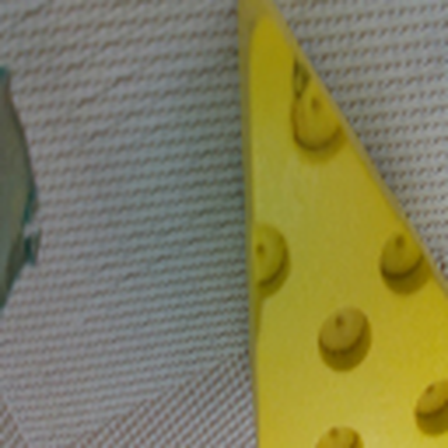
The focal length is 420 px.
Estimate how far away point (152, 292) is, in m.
0.097
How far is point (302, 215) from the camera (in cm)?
6.9
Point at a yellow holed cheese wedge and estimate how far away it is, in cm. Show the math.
Pixel: (334, 264)
Opposite edges: (249, 227), (406, 221)
Size in the image = sqrt((406 - 249)^2 + (227 - 221)^2) = 157 px
True size: about 2.6 cm
Distance = focal length * true size / size in the image = 420 * 2.6 / 157 = 7.0 cm
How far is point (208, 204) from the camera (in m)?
0.091
